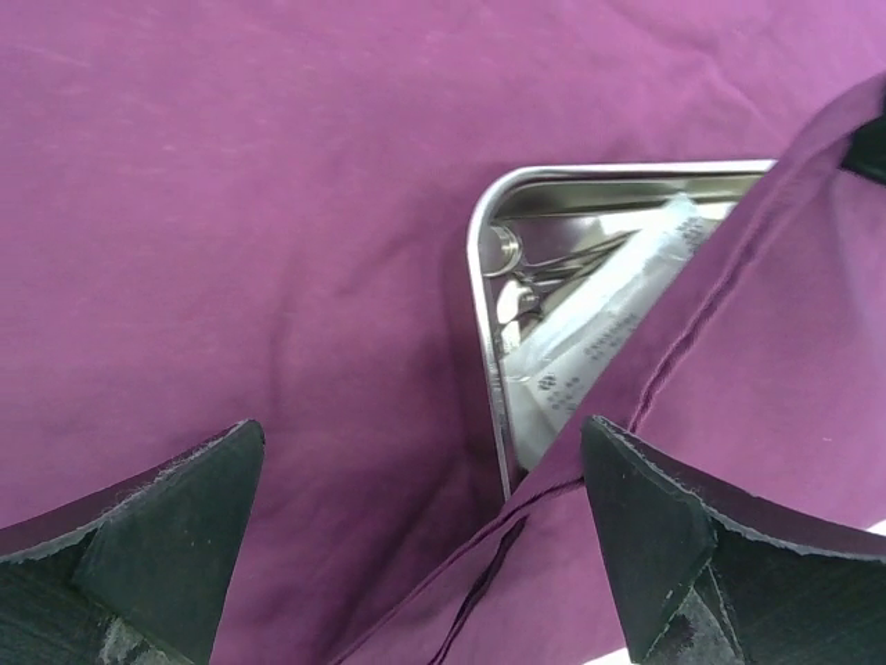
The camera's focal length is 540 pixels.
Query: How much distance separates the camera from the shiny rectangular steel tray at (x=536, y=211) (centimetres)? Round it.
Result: About 23cm
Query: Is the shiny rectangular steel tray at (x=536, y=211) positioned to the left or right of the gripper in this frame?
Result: Right
